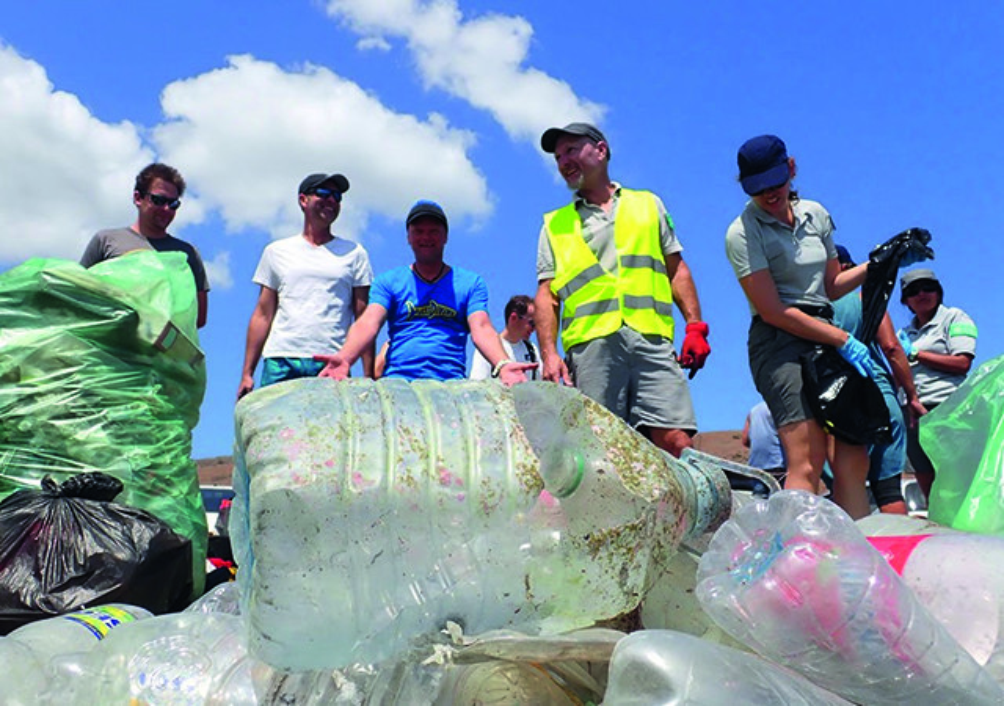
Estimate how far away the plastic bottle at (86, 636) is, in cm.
207.6
